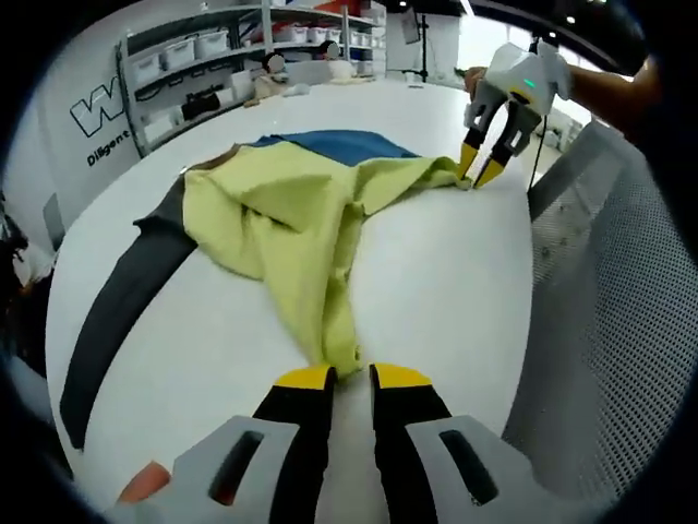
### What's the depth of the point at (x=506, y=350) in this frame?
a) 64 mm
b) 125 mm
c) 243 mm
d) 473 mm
b

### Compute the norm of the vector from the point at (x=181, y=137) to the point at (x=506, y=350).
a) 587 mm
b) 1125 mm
b

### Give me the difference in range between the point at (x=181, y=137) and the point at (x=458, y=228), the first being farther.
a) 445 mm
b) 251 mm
a

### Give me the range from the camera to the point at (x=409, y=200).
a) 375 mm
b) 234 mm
b

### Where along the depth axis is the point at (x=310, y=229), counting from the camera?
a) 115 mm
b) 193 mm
b

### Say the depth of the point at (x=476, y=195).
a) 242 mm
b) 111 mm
a

